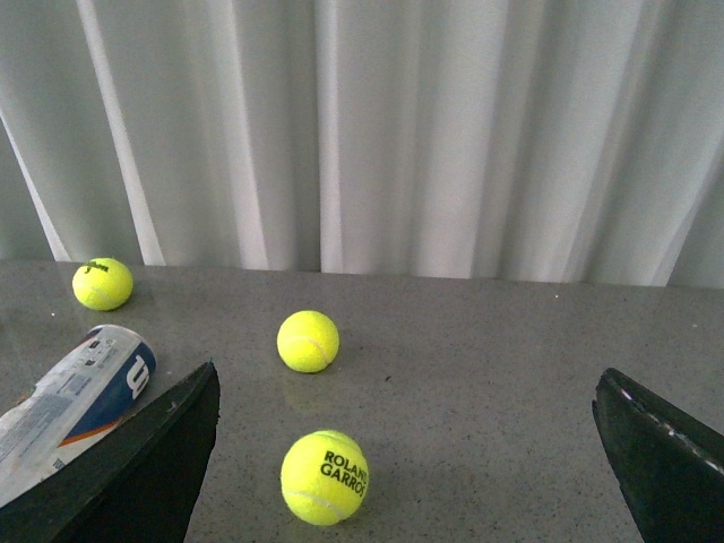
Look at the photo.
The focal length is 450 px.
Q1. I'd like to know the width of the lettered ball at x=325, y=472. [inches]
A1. 2.5in

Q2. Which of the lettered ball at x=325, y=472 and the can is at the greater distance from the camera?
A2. the can

